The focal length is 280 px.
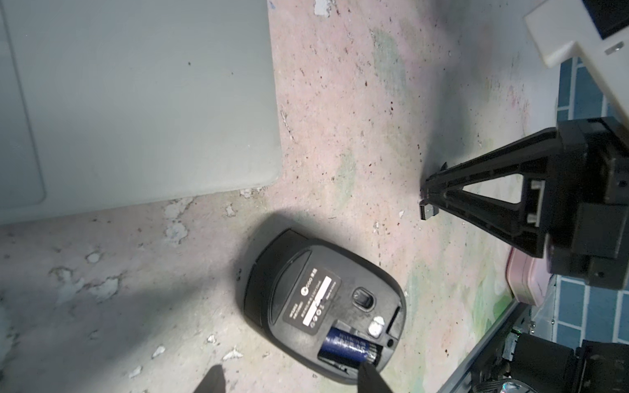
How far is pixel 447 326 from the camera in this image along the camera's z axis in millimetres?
280

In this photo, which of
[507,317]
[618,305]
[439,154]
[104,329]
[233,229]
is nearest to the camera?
[104,329]

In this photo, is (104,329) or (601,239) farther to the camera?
(601,239)

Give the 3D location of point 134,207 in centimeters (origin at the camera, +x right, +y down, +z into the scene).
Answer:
(-6.5, 0.4, 9.5)

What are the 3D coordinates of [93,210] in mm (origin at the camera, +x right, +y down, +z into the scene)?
(-68, 4, 79)

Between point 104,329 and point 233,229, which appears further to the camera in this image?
point 233,229

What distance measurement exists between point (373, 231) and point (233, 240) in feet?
0.339

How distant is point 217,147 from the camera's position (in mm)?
105

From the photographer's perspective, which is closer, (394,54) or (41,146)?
(41,146)

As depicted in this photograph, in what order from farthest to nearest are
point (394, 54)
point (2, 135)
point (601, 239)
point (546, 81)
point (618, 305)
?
point (618, 305) > point (546, 81) > point (394, 54) > point (601, 239) > point (2, 135)

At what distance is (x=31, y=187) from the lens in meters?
0.070

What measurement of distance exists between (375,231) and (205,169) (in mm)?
126

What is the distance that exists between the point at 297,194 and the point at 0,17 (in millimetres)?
113

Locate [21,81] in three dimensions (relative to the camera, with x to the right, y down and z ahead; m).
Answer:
(-0.078, -0.029, 0.068)

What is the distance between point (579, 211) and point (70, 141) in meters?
0.212

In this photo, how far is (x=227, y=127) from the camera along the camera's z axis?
0.108m

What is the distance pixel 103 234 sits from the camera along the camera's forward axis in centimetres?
8.9

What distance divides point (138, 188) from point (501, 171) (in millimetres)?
201

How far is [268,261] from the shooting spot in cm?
12.4

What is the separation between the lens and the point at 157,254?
10.0 centimetres

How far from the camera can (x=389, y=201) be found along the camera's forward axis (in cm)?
20.2

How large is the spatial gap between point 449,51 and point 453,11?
3.0cm

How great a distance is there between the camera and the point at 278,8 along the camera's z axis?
0.132m
